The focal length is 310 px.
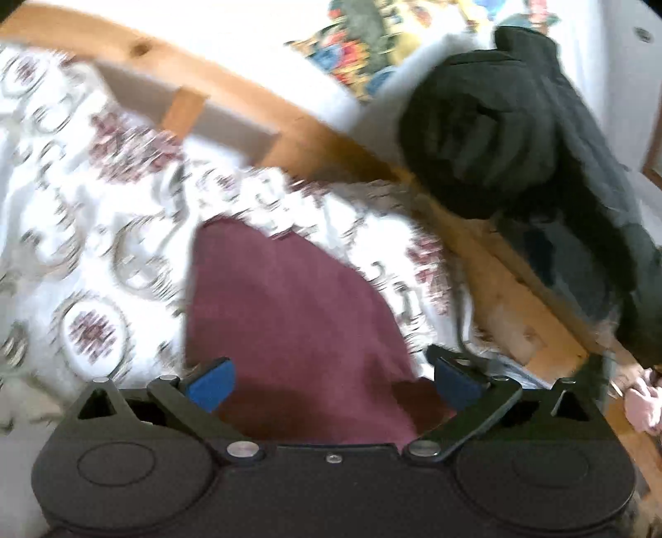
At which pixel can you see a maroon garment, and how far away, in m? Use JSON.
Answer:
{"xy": [290, 315], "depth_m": 0.284}

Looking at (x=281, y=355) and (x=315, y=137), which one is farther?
(x=315, y=137)

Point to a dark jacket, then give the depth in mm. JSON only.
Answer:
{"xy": [517, 137], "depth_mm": 349}

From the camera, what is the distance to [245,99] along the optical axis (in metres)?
0.391

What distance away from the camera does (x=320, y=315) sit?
0.313 metres

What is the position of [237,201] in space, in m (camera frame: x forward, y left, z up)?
(0.390, 0.134, 0.113)

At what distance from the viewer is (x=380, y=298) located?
37.7cm

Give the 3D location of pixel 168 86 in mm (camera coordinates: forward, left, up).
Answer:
(317, 235, 278)

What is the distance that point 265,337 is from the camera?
0.820 feet

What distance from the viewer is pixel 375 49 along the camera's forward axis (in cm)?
49.0

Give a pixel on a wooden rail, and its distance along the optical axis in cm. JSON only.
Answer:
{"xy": [257, 108], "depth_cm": 41.1}

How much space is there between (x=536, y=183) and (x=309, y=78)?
17.13 inches

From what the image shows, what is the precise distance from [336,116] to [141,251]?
48.8 cm

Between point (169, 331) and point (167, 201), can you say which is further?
point (167, 201)

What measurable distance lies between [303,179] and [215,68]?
0.269m

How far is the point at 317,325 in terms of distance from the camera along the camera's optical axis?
301mm

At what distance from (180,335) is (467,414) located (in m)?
0.216

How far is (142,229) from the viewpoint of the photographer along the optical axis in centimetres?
24.8

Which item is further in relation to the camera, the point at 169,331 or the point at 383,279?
the point at 383,279

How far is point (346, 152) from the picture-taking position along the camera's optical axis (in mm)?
563
